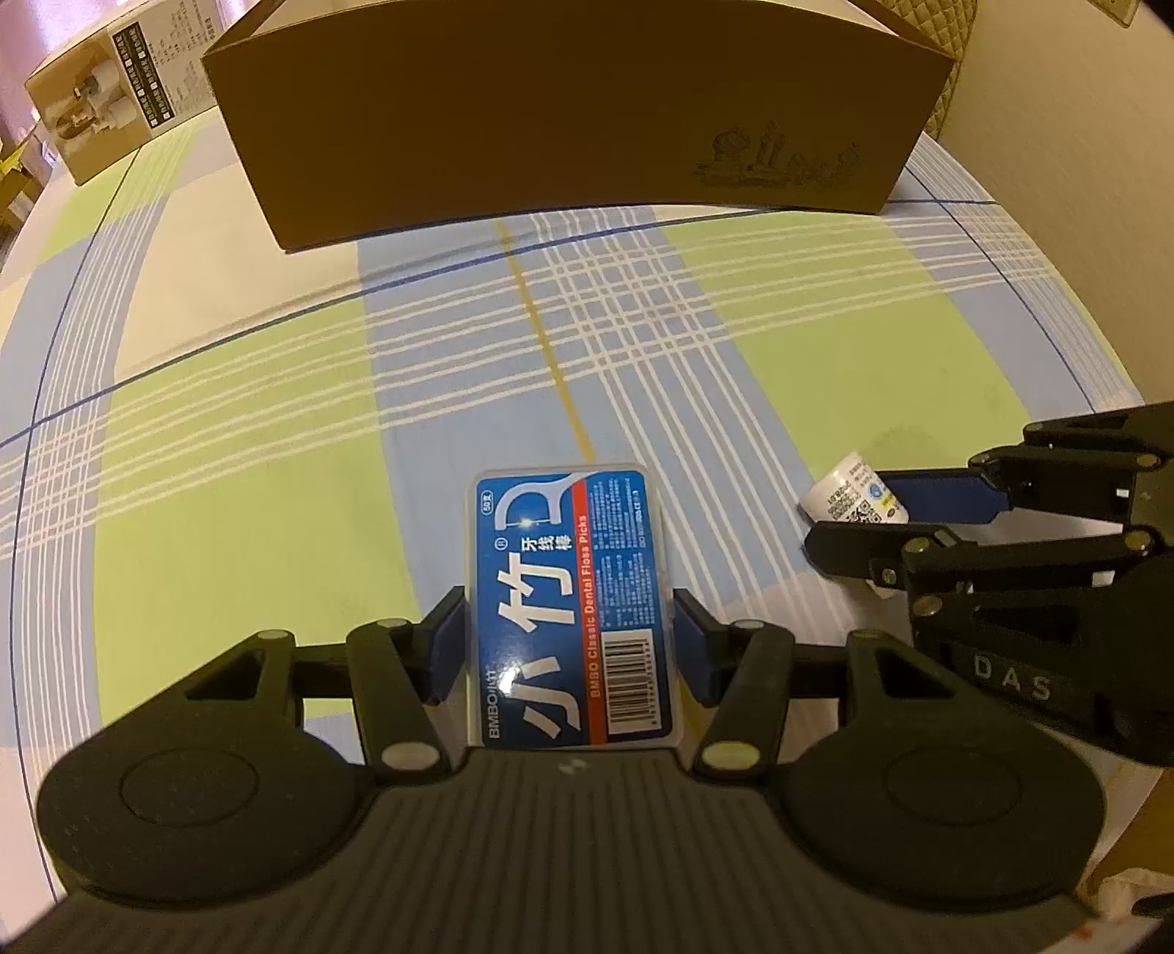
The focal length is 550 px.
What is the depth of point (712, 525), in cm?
18.3
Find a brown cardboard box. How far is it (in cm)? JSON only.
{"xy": [573, 125], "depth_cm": 20.4}
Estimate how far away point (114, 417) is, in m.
0.196
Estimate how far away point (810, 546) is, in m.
0.170
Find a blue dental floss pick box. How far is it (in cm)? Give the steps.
Pixel: (569, 606)
Edges: (470, 611), (663, 605)
Span in pixels = sqrt((663 - 470)**2 + (611 - 605)**2) = 193 px
Physical span ~ 4.9 cm
Distance from the camera = focal length * physical span / span in pixels = 550 * 4.9 / 193 = 14.0 cm
